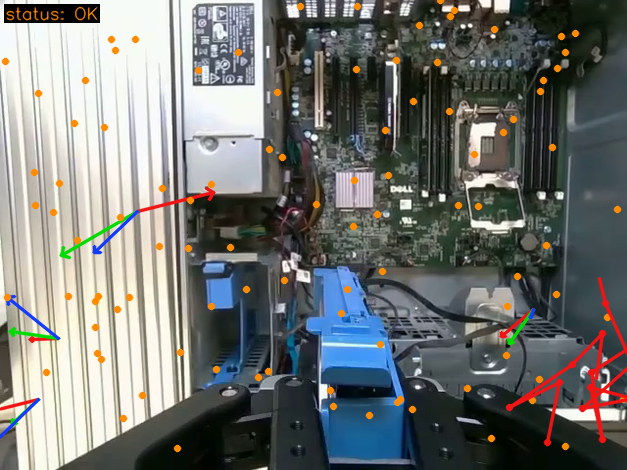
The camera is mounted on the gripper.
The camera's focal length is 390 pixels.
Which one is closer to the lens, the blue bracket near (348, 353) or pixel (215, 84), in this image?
The blue bracket near (348, 353).

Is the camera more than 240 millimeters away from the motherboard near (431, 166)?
Yes.

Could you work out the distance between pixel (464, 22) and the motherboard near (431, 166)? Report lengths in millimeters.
170 millimeters.

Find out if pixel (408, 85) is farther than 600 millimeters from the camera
No.

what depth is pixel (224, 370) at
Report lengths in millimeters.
375 millimeters.

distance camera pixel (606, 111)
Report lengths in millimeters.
393 millimeters.

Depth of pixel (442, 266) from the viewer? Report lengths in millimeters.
471 millimeters.

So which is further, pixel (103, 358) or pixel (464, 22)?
Pixel (103, 358).

